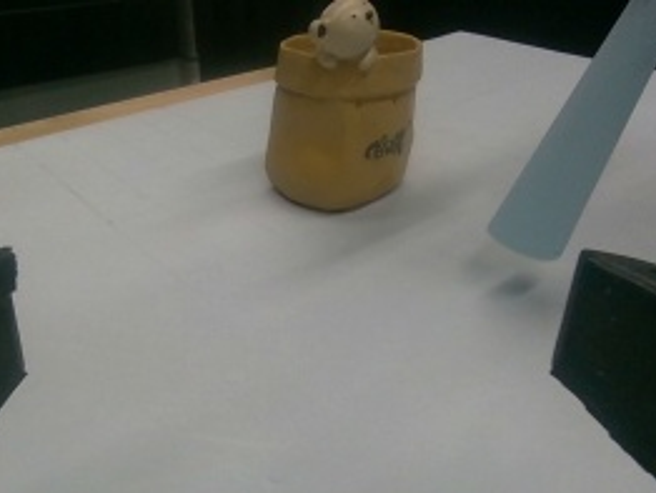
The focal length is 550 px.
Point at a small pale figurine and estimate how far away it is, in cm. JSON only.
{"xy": [344, 31], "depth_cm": 23.5}
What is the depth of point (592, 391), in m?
0.086
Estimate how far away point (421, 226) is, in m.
0.282
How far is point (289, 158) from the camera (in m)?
0.285
